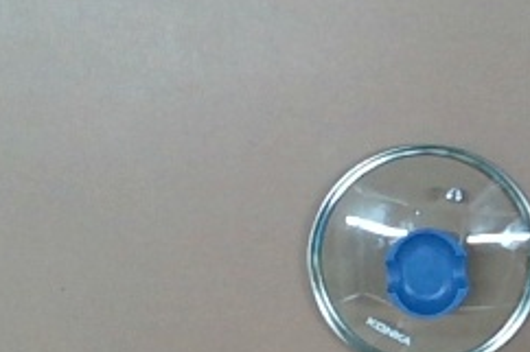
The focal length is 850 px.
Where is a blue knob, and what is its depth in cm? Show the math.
Location: (430, 280)
Edges: (427, 230), (427, 315)
Span in the image = 315 - 230 = 85 px
True span ≈ 5.8 cm
Distance = focal length * true span / span in the image = 850 * 5.8 / 85 = 58.0 cm
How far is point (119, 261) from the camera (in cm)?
64.1
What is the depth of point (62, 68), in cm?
62.1
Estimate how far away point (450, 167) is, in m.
0.623
